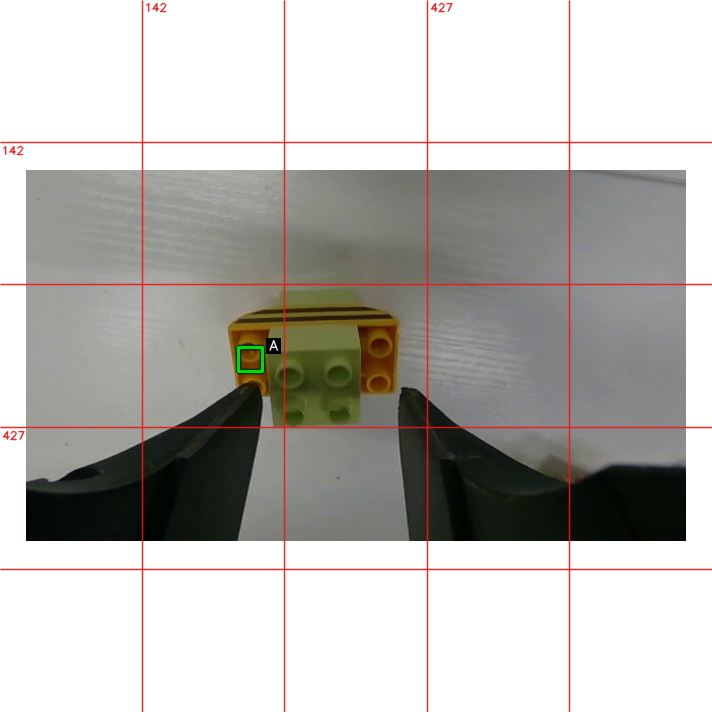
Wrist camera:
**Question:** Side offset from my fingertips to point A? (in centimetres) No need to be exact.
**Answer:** 3 cm left

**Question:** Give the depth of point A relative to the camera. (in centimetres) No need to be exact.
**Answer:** 16 cm

